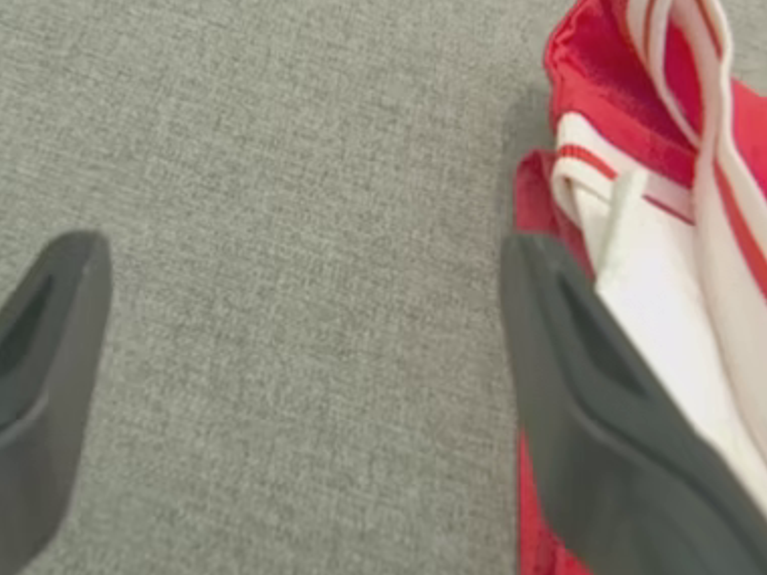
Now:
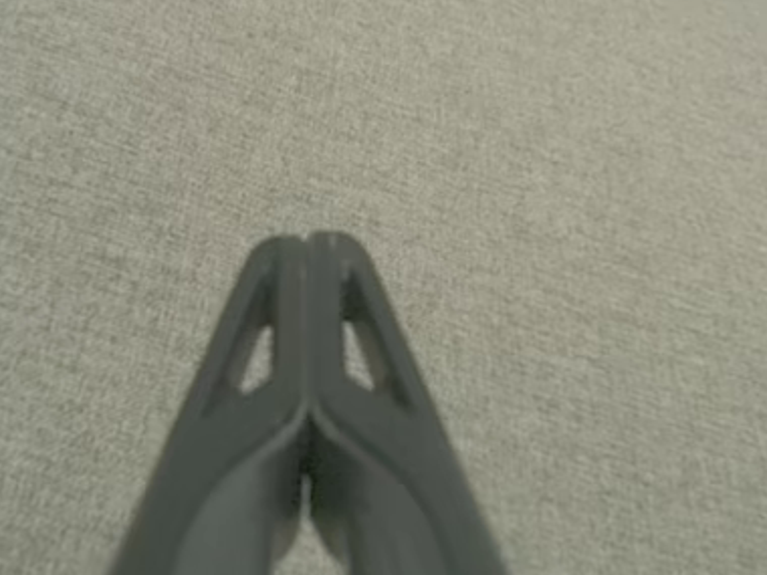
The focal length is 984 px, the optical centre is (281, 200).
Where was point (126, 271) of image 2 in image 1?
[401, 116]
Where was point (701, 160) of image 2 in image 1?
out of view
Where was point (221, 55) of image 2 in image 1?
out of view
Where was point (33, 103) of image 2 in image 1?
out of view
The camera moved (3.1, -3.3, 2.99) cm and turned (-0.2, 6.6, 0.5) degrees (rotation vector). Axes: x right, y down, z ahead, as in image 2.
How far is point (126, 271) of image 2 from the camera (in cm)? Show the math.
In image 1: (401, 116)
Lens distortion: small
Without the rotation = (401, 116) rotated by (0.2, -6.6, -0.5) degrees = (286, 113)
Parallax in x = 286 - 126 = 160 px
Pixels from centre = 286 - 281 = 5 px
Depth = (focal length × move right - pixels from centre × move ahead) / parallax = (984 × 3.1 - 5 × 2.99) / 160 = (3050.4 - 14.95) / 160 = 3035.45 / 160 = 19.0 cm
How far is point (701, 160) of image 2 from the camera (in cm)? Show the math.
In image 1: out of view, so can't triangulate
Depth ≈ 28.3 cm
